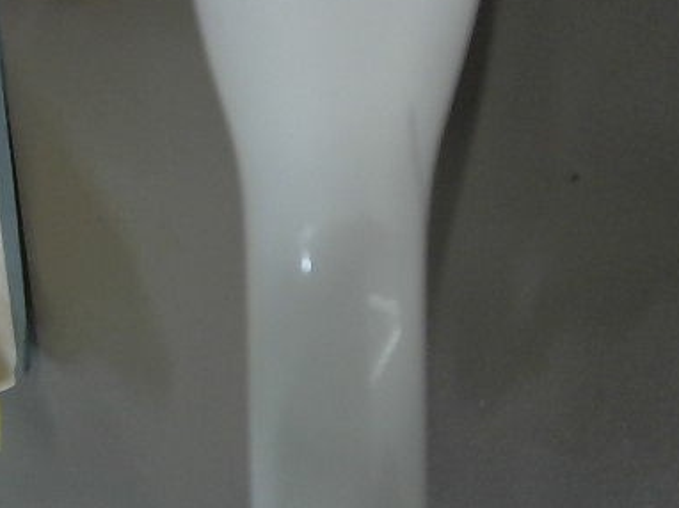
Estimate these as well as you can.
In camera coordinates, point <155, 261> has a depth of 22 centimeters.
In camera coordinates, point <125, 389> has a depth of 25 centimeters.
In camera coordinates, point <205, 192> has a depth of 20 centimeters.
In camera coordinates, point <598, 379> has a depth of 16 centimeters.
In camera coordinates, point <404, 47> has a depth of 12 centimeters.
In camera coordinates, point <393, 206> has a depth of 12 centimeters.
The direct distance between point <393, 206> and point <125, 389> works out to 15 centimeters.
The distance between the camera and point <164, 437> comes out to 25 centimeters.
